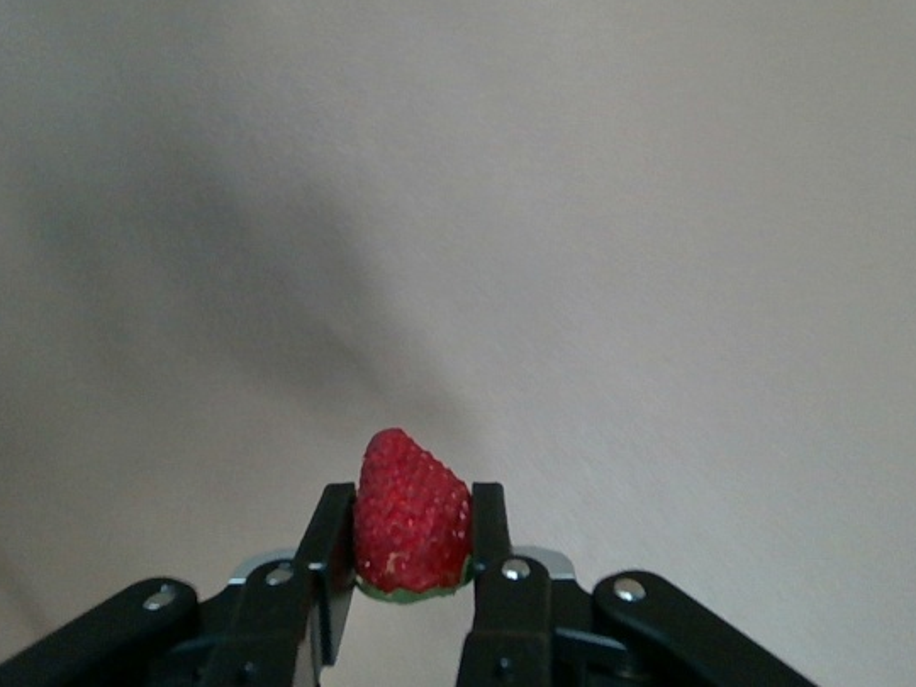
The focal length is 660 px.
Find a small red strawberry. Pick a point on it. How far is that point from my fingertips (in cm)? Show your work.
Where the fingertips would meet: pixel (414, 521), depth ≈ 16.4 cm
Small red strawberry: pixel (413, 508), depth ≈ 13.9 cm
Forward = object depth - fingertip depth = 13.9 - 16.4 = -2.5 cm
Right of the fingertips ≈ 0.1 cm
Down from the fingertips ≈ -1.2 cm
Distance = √(forward² + right² + down²) = √((-2.5)² + 0.1² + (-1.2)²) = 2.8 cm
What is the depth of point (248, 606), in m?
0.109
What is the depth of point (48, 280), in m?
0.233
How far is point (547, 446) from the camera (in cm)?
23.5
